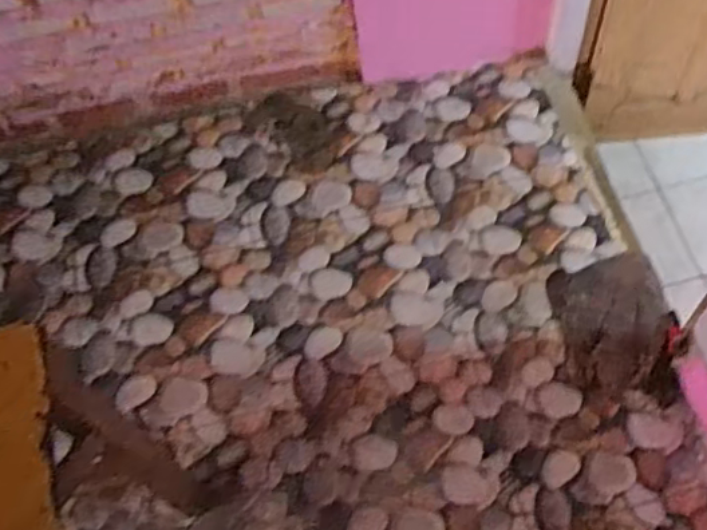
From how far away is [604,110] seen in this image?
211.6 centimetres

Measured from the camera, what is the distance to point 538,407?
61.62 inches

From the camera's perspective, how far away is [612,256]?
1694 mm

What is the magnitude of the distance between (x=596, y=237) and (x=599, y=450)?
1.691ft

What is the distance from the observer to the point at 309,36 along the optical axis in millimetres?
1904

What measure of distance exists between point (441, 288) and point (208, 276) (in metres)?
0.547

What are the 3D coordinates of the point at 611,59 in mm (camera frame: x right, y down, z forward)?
(703, -557, 1979)

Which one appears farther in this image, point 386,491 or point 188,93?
point 188,93

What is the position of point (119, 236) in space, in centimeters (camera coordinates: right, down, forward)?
(-56.4, -6.8, 196.0)

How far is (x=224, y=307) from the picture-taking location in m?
1.787

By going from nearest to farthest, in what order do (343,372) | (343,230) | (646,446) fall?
(646,446) → (343,372) → (343,230)

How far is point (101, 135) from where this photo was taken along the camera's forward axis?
6.742 ft

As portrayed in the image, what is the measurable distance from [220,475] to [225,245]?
1.779 feet

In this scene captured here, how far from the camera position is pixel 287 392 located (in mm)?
1664

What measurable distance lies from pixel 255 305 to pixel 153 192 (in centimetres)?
45.4

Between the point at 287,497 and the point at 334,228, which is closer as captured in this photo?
the point at 287,497

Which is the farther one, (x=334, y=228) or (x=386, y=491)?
(x=334, y=228)

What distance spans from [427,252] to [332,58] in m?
0.578

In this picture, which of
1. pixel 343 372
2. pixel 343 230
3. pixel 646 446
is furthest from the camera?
pixel 343 230

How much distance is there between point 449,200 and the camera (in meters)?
1.863

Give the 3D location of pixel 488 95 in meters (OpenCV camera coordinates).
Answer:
(0.366, -0.452, 1.993)

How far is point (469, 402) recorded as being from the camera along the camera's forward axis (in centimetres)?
158.2

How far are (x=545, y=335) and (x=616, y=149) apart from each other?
2.849 ft
